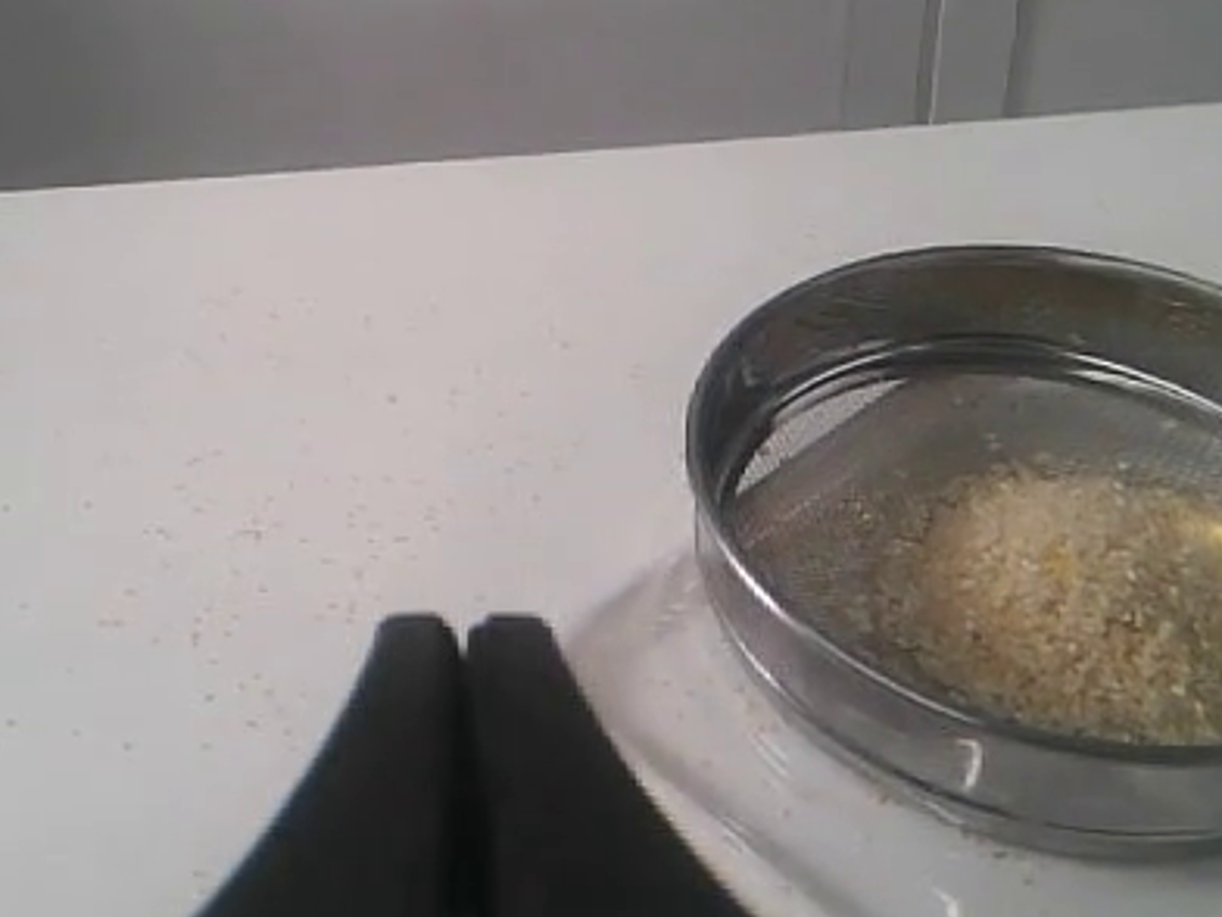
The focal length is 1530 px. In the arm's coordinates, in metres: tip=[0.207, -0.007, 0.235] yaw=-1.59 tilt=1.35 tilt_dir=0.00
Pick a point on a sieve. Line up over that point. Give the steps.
Sieve: at (1067, 790)
Going straight down, the gripper lands: below the picture
Error right in the picture ≈ 0.137 m
Error up in the picture ≈ 0.162 m
Picture right, in the arm's axes = (cos(yaw), sin(yaw)) = (cos(-1.59), sin(-1.59)) = (-0.019, -1.000)
Picture up, in the arm's axes = (-sin(yaw), cos(yaw)) = (1.000, -0.019)
Move = error right × picture right + error up × picture up = 0.137 × (-0.019, -1.000) + 0.162 × (1.000, -0.019) = (0.159, -0.140) m
Goal = tip + move = (0.207, -0.007) + (0.159, -0.140) = (0.366, -0.147) m
Length of the move = √(0.159² + (-0.140)²) = 0.212 m
Lined up to begin with (within 0.02 m)? 0.212 ≥ 0.02, so no
